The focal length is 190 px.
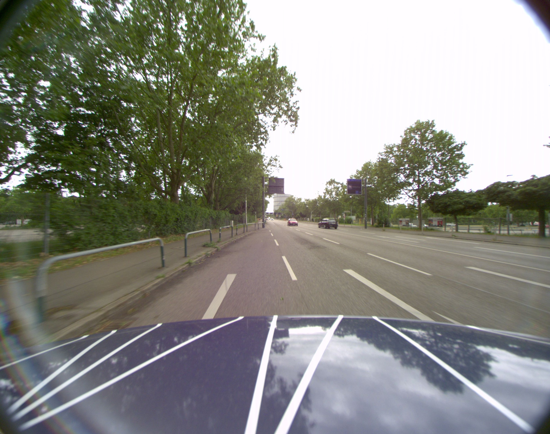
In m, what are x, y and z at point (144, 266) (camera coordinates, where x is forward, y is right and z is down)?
(6.30, -4.29, 1.53)

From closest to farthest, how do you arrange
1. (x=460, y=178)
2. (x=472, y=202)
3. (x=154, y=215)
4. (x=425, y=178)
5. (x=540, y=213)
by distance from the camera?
(x=154, y=215) < (x=540, y=213) < (x=472, y=202) < (x=460, y=178) < (x=425, y=178)

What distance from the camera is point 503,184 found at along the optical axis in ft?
50.5

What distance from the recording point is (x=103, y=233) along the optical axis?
320 inches

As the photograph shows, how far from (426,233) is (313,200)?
4650 cm

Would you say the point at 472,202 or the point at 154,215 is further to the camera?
the point at 472,202

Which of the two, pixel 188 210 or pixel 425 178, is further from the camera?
pixel 425 178

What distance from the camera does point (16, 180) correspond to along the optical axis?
15.3 meters

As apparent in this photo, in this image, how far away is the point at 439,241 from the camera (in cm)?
1293

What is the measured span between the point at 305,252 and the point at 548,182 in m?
18.8

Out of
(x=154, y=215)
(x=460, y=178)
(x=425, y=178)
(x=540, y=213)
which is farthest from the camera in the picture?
(x=425, y=178)

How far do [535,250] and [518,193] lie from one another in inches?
241

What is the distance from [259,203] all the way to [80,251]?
5060 cm

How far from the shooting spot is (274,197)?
57190 millimetres

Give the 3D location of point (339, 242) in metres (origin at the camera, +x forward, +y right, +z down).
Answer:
(11.47, 3.74, 1.42)

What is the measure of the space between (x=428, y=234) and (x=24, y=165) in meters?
35.0

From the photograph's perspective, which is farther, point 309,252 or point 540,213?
point 540,213

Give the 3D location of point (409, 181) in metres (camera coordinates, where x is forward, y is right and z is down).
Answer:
(24.89, 17.17, -4.79)

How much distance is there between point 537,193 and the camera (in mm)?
12813

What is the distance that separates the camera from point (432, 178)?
89.2ft

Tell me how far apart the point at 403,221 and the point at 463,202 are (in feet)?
32.1

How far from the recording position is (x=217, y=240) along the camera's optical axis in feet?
43.5

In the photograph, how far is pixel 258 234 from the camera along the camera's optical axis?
19756 millimetres
